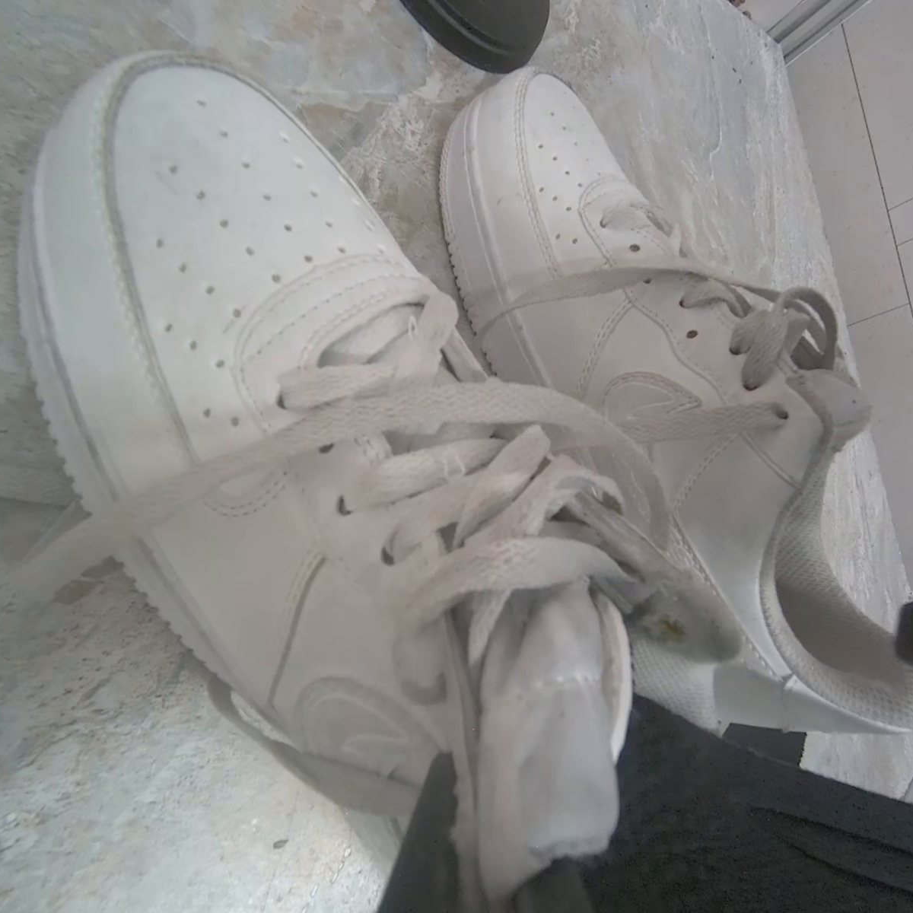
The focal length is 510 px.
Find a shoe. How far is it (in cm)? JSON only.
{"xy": [602, 318], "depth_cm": 18.8}
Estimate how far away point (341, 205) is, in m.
0.156
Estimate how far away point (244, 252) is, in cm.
13.6
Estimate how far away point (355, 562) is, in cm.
11.0
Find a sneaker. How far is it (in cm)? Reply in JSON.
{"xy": [338, 505], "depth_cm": 11.5}
